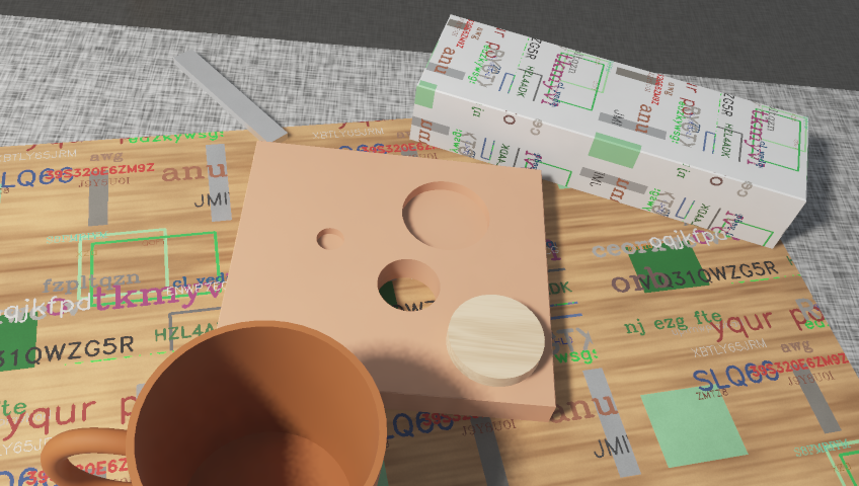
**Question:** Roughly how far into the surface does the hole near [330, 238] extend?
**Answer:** 0.005 m

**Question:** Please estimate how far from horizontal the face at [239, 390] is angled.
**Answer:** 86°

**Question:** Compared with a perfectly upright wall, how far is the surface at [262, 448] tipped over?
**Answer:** 90°

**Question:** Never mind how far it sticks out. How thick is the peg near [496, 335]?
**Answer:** 0.050 m

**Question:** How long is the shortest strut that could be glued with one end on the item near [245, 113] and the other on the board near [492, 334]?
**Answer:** 0.010 m

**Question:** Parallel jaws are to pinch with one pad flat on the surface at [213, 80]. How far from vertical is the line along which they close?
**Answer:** 0°

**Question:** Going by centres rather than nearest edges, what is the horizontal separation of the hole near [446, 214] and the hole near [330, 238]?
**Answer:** 0.069 m

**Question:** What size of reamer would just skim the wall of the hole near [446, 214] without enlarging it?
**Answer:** 0.051 m

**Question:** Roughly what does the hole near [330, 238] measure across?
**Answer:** 0.015 m

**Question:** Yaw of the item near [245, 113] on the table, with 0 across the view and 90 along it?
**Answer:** 45°

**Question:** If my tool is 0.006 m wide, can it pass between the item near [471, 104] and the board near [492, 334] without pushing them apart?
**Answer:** yes

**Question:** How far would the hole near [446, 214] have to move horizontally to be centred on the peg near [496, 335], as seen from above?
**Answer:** 0.088 m

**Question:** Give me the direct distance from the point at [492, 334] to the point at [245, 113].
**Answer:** 0.224 m

